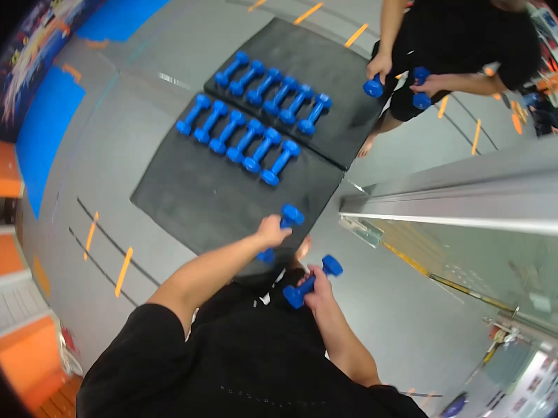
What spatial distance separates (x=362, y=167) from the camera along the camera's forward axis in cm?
138.2

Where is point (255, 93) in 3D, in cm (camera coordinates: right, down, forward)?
(-10.2, -46.8, 77.7)

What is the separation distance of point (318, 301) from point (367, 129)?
2.368ft

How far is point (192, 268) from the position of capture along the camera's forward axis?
36.1 centimetres

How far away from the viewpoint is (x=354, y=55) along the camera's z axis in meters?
0.824

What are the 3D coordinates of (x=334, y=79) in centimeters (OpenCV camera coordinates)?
(24.5, -59.6, 82.9)

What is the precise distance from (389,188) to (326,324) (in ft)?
2.027

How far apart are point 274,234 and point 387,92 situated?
0.909m

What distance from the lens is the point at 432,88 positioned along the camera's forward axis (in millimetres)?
523

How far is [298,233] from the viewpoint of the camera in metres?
0.818

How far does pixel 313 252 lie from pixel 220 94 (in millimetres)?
1390

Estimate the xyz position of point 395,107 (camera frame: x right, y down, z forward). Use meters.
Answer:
(0.575, -0.514, 0.864)

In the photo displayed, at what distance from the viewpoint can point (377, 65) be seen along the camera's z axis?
0.542 m

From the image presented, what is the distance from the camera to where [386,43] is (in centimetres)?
47.8

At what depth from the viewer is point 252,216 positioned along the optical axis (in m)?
0.812

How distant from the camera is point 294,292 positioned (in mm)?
549
